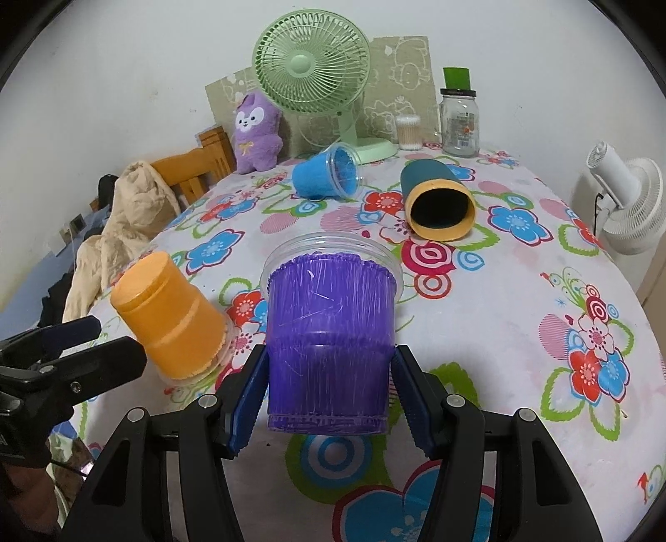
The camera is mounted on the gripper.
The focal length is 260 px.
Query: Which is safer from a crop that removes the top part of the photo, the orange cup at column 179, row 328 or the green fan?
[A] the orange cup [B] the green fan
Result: A
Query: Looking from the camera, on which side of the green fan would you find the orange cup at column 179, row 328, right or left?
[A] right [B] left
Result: B
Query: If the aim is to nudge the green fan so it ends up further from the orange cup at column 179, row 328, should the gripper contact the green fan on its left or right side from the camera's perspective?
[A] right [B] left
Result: B
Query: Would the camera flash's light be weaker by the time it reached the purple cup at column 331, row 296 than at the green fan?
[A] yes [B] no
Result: B
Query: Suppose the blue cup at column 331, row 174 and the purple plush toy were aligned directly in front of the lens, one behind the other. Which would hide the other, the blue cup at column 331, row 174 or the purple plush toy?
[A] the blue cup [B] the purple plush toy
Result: A
